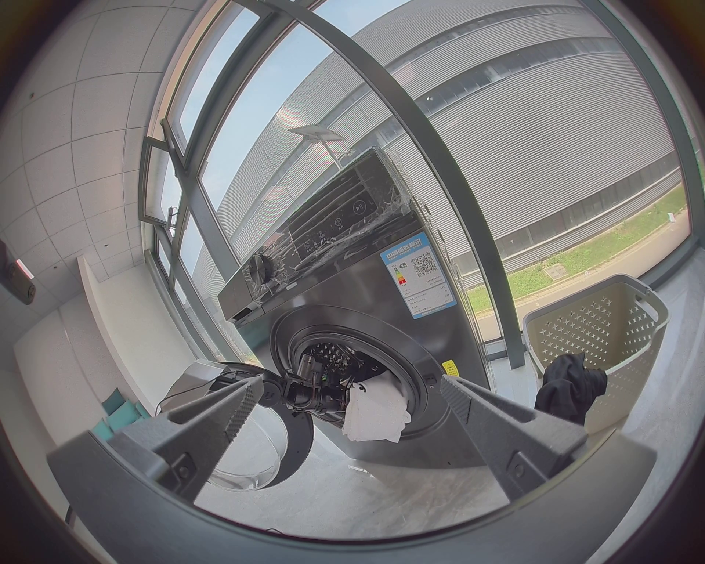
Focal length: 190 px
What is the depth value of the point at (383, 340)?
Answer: 31.9 cm
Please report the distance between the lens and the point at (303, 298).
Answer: 34.7 cm
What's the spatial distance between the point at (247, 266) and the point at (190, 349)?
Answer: 391.9 cm
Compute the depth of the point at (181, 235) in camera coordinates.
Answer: 196.5 cm
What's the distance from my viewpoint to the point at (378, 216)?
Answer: 23.1 cm
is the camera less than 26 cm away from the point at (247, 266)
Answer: no
